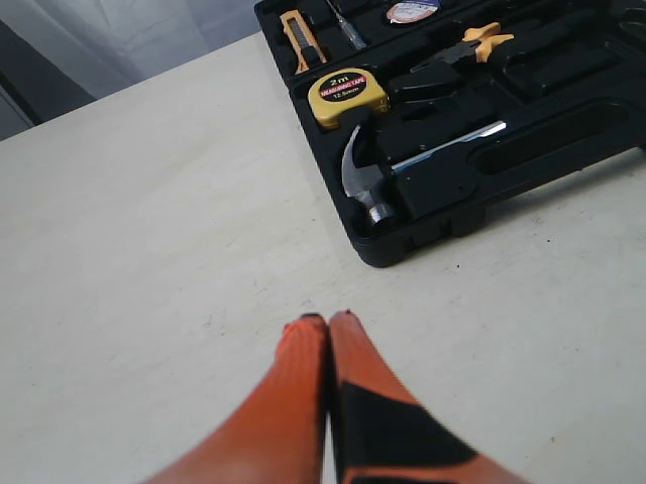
distance camera to the spot at (264, 194):
399 millimetres
the spot at (399, 237) camera range:
288 millimetres
estimated 3D distance, the spot at (443, 280) to the spot at (164, 322):
185 millimetres
depth reading for the spot at (474, 266):
294 millimetres
depth separation the spot at (614, 391) to the spot at (164, 322):
108 millimetres
the spot at (443, 280) camera distance:
293 millimetres
